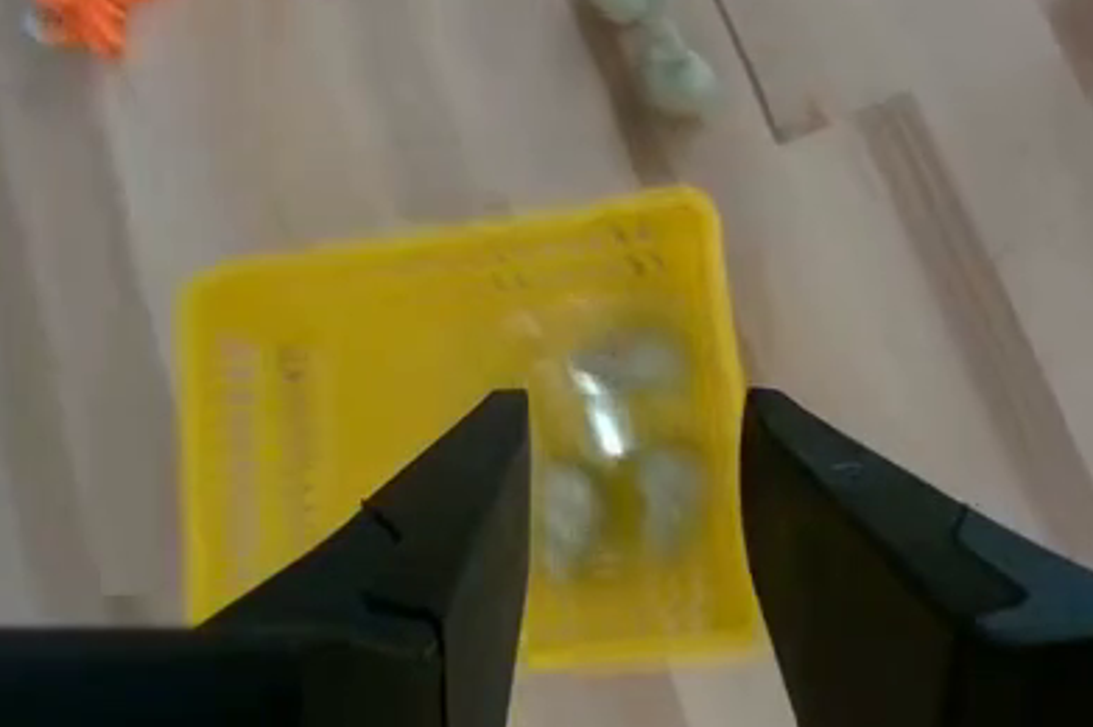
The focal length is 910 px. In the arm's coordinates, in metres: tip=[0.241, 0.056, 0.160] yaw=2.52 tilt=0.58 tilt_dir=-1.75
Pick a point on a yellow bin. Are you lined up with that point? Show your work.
Yellow bin: pixel (252, 532)
Spot straight below the gripper: (756, 436)
Error right in the image ≈ -0.141 m
Error up in the image ≈ -0.028 m
Image right, in the arm's axes = (cos(yaw), sin(yaw)) = (cos(2.52), sin(2.52)) = (-0.813, 0.582)
Image up, in the arm's axes = (-sin(yaw), cos(yaw)) = (-0.582, -0.813)
Move = error right * image right + error up * image up = -0.141 * (-0.813, 0.582) + (-0.028) * (-0.582, -0.813) = (0.131, -0.059) m
New position = tip + move = (0.241, 0.056) + (0.131, -0.059) = (0.372, -0.003) m
Distance to move = sqrt(0.131^2 + (-0.059)^2) = 0.144 m
Lined up (within 0.02 m)? 0.144 >= 0.02, so no
